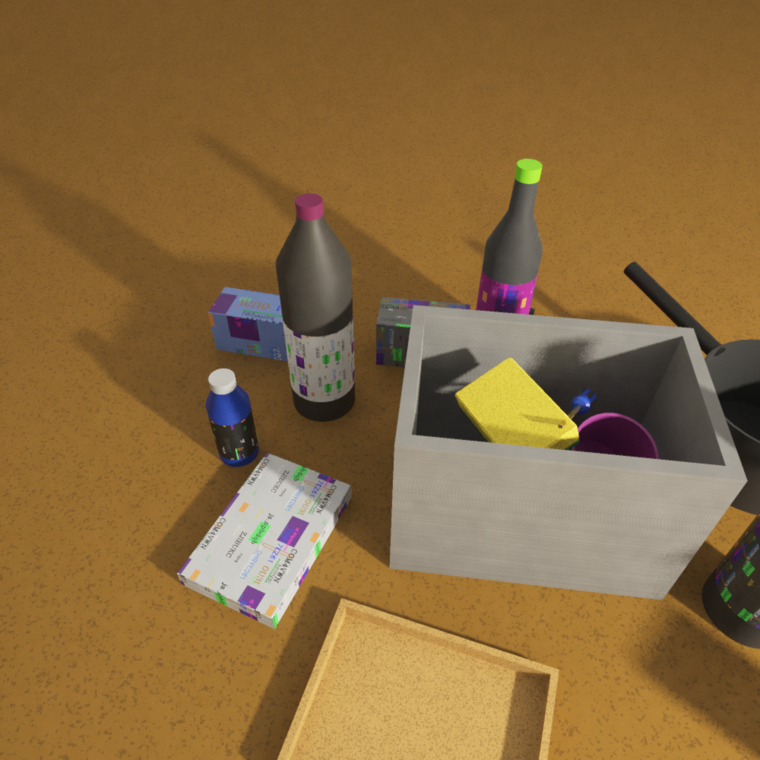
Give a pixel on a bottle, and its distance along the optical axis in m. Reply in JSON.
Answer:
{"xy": [231, 419], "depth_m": 0.746}

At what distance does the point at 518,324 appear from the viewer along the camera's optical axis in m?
0.68

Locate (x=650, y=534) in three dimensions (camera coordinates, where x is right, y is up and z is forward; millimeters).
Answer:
(260, -148, 604)

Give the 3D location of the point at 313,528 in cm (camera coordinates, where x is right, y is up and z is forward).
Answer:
(-7.6, -16.9, 71.6)

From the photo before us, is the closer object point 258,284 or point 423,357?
point 423,357

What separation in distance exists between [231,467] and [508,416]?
37.5cm

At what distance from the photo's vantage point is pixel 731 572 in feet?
2.07

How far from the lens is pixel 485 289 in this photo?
87.0 cm

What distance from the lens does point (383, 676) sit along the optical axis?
625 millimetres

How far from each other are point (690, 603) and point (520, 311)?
0.41 meters

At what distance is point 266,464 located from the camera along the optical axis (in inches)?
30.68

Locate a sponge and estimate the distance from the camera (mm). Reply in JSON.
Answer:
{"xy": [515, 410], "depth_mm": 629}

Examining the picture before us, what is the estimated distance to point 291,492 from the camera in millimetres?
750

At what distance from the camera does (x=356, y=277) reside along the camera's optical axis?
110.2 centimetres

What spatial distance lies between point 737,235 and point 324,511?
989 mm

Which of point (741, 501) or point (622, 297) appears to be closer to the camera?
point (741, 501)

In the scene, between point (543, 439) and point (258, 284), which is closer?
point (543, 439)

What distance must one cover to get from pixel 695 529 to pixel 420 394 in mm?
331

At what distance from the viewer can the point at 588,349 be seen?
692 millimetres
